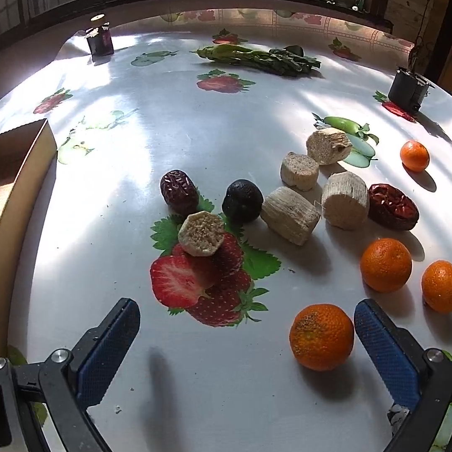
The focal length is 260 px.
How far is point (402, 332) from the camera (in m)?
0.076
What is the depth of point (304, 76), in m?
0.337
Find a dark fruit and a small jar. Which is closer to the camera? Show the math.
Dark fruit: pixel (242, 201), depth ≈ 15.1 cm
Small jar: pixel (99, 39), depth ≈ 38.4 cm
Depths: 15.1 < 38.4
Closer to the camera: dark fruit
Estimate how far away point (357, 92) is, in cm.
32.8
